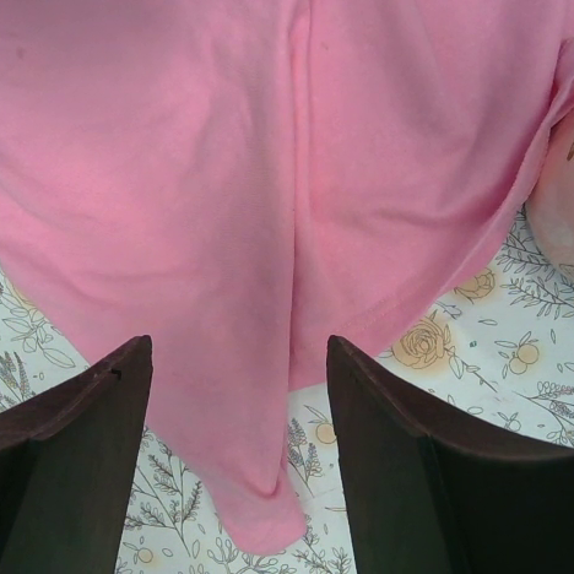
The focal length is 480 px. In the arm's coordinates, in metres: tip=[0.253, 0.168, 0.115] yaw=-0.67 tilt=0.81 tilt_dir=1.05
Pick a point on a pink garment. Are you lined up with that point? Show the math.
Pink garment: pixel (234, 174)
Where the gripper would land if it went straight down: (266, 313)
Error right in the image ≈ -0.017 m
Error up in the image ≈ 0.067 m
Image right, in the arm's axes = (cos(yaw), sin(yaw)) = (cos(-0.67), sin(-0.67)) = (0.784, -0.621)
Image up, in the arm's axes = (-sin(yaw), cos(yaw)) = (0.621, 0.784)
Move = error right * image right + error up * image up = -0.017 * (0.784, -0.621) + 0.067 * (0.621, 0.784) = (0.028, 0.063) m
Target = tip + move = (0.253, 0.168) + (0.028, 0.063) = (0.281, 0.231) m
Length of the move = sqrt(0.028^2 + 0.063^2) = 0.069 m
Lined up (within 0.02 m)? 0.069 >= 0.02, so no
